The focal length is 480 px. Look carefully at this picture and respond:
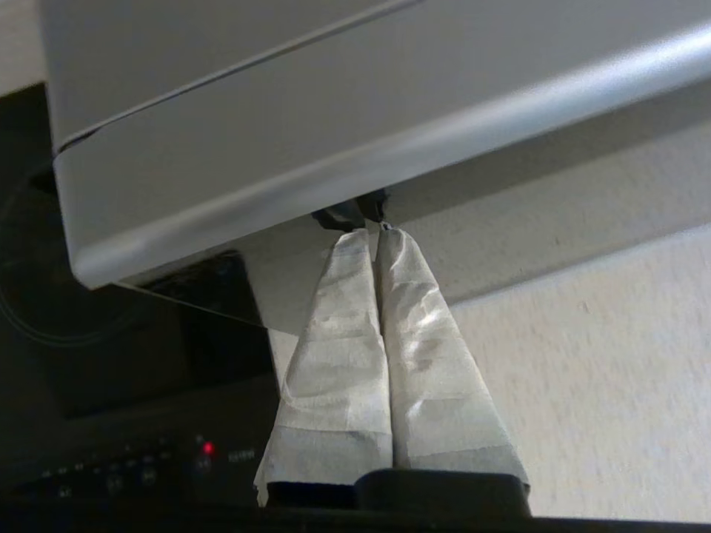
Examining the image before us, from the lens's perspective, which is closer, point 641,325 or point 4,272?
point 641,325

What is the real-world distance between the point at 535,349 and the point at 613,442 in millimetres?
73

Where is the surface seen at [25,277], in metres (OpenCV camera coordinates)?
(-0.313, 0.010, 0.427)

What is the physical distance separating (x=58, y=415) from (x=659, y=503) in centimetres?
44.9

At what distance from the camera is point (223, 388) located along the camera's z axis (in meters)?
0.366

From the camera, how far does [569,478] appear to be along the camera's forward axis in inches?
12.37

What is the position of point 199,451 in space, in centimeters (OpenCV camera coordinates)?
(-12.1, 14.3, 35.7)

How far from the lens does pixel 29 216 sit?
1.452 ft

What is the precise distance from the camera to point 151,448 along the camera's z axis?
36.4 centimetres

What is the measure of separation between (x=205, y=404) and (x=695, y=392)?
339 millimetres

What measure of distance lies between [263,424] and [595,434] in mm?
228

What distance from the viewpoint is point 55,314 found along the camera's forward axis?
41.1 cm

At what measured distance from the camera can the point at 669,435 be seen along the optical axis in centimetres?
31.1

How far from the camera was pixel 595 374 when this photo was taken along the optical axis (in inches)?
12.86

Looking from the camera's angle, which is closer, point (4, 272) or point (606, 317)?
point (606, 317)

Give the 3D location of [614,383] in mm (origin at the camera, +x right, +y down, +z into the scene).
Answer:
(170, 77, 324)

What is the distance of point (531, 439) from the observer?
1.060 feet

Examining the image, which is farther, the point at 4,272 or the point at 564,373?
the point at 4,272

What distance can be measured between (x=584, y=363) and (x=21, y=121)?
564mm

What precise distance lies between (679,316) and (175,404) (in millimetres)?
369

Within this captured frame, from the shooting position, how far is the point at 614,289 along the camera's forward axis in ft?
1.105
